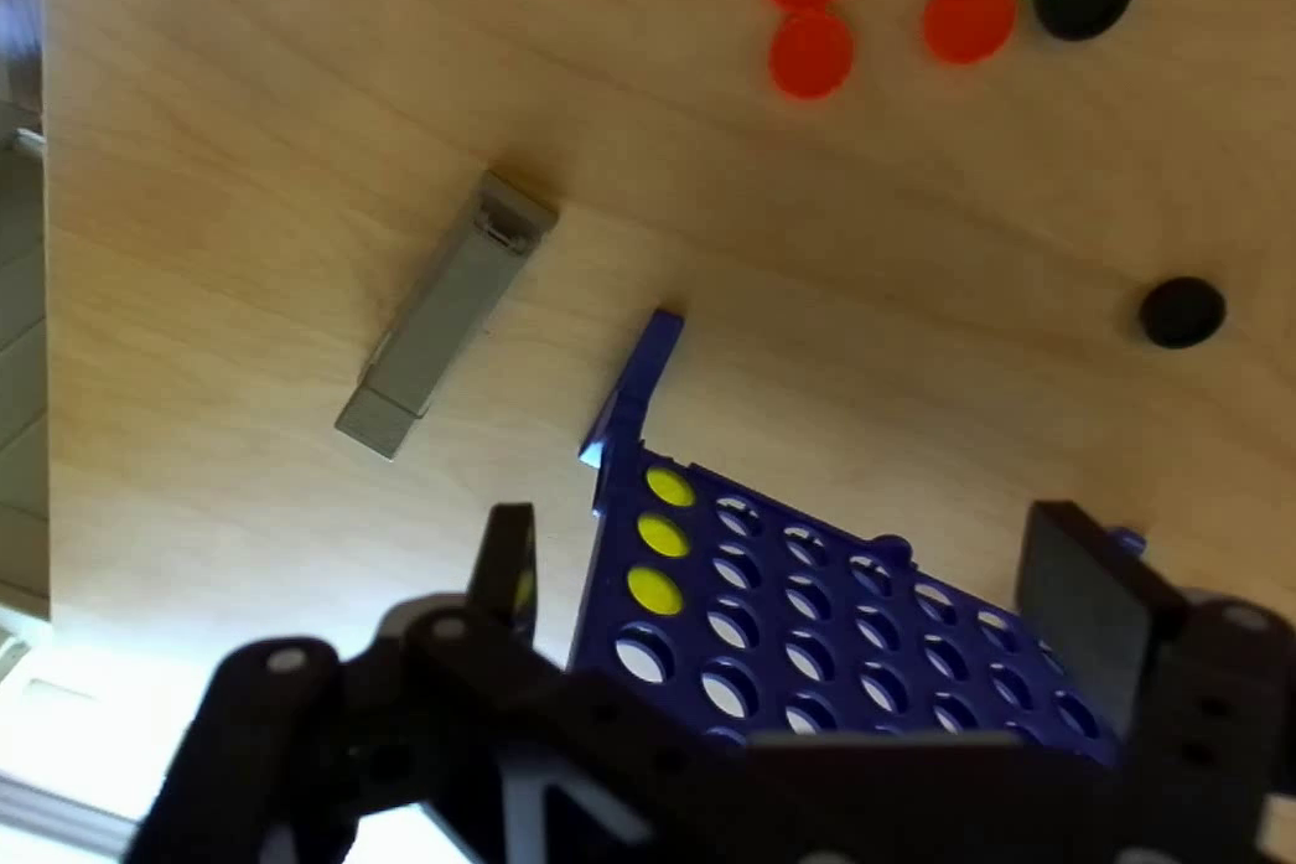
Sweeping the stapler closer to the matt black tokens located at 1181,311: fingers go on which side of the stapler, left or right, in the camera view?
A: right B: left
B
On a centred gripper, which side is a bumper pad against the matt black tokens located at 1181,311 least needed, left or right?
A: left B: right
A
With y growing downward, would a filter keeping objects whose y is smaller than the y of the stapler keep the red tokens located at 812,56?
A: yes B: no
A
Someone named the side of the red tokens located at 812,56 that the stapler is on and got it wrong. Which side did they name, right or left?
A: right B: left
A
